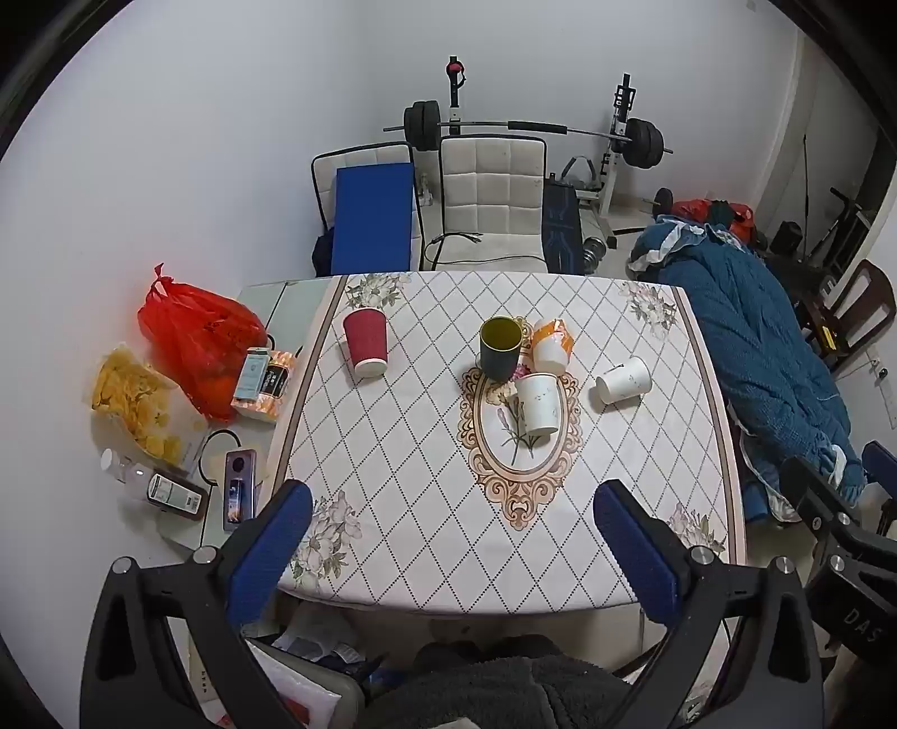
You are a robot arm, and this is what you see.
Seen through the front of a slide of this image, which side holds the red bag @ (x=200, y=335), left or right?
left
A gripper sweeps horizontally across the image from the left edge to the right edge. Which does it pass first, the red cup @ (x=365, y=325) or the orange-and-white cup @ (x=553, y=342)?
the red cup
The arm sets a ruler down so it separates the red cup @ (x=365, y=325) from the white cup @ (x=537, y=391). Which side of the ruler is the white cup @ (x=537, y=391) on in the image, right or left?
right
If this photo were rotated 360 degrees, which side would the red bag @ (x=200, y=335) be on, left or right?
left
